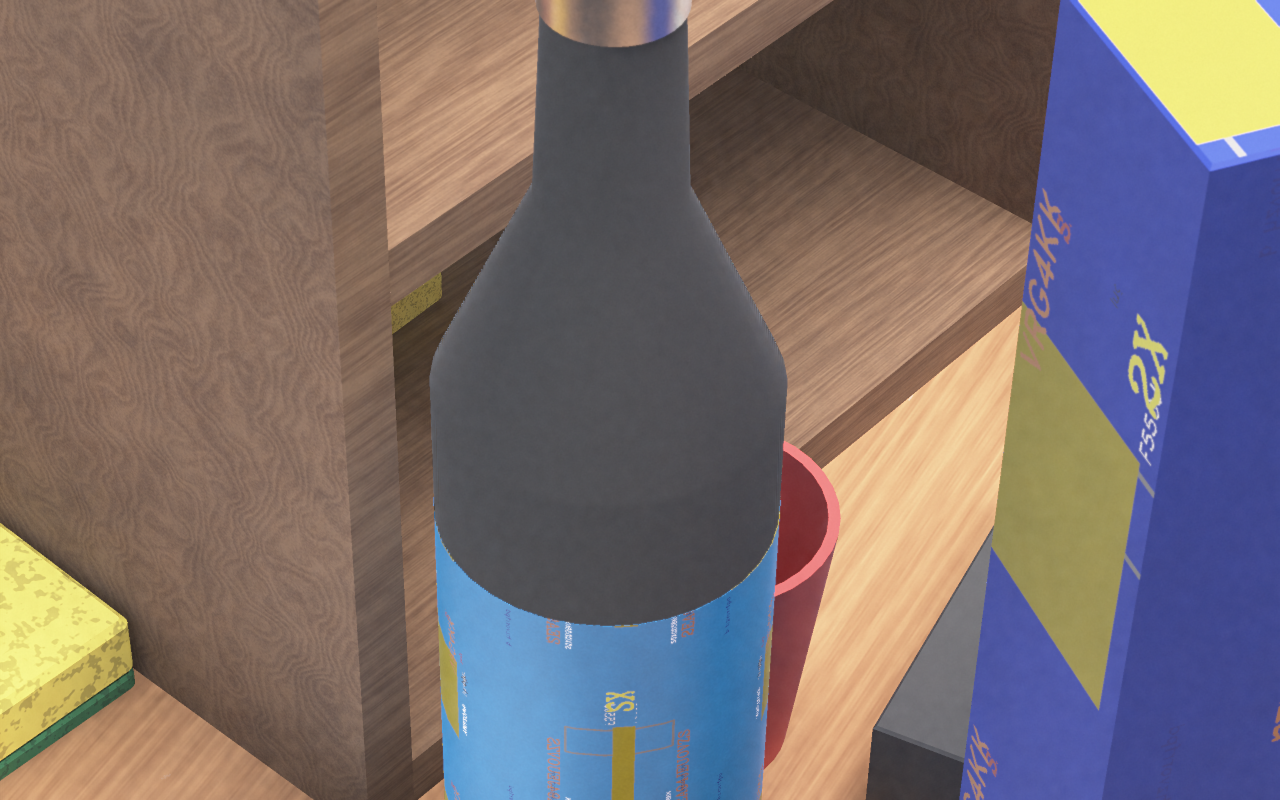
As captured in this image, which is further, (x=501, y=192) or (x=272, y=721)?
(x=272, y=721)

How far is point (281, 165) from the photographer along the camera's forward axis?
698 mm

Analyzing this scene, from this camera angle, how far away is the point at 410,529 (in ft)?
2.94

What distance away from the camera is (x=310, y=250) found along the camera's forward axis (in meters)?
0.71

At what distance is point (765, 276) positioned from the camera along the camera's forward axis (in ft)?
3.21

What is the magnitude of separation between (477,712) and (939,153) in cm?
34.6

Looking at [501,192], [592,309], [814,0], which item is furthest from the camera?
[814,0]

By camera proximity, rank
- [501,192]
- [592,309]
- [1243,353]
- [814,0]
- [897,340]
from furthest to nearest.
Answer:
[897,340] → [814,0] → [501,192] → [592,309] → [1243,353]

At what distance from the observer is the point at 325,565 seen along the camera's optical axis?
776 mm

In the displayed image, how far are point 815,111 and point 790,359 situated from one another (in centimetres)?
11.9

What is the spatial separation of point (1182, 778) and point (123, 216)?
0.908 ft

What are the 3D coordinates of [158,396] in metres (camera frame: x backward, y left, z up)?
(-0.789, 0.117, 0.001)

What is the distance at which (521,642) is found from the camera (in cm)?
69.7

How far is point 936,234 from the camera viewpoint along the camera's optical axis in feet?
3.26

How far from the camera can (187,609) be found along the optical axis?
0.84 metres

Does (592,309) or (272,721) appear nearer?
(592,309)

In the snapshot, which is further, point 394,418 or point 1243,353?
point 394,418

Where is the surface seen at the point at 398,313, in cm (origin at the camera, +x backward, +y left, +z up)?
(-95.0, 7.1, 2.5)

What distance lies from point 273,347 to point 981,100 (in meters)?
0.32

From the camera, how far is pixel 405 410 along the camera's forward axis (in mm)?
931

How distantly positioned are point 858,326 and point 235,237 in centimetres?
28.2

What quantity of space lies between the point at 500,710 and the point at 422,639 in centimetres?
15.2

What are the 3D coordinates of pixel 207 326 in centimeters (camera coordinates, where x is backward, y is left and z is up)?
(-75.6, 10.0, 1.7)
